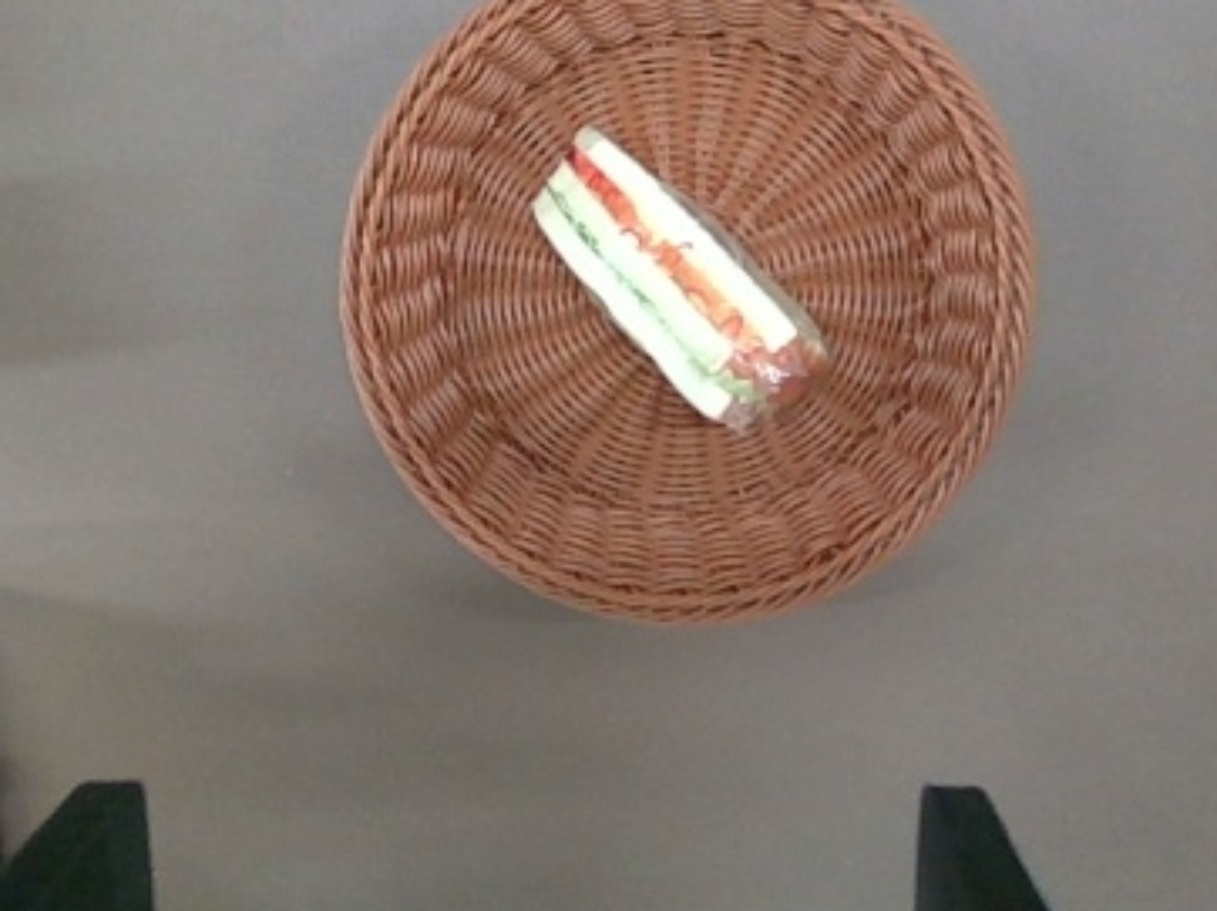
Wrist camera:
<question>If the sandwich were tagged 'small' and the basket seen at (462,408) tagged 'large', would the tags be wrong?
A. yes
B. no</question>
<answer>B</answer>
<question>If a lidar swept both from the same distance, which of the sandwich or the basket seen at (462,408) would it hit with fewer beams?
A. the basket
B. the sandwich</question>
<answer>B</answer>
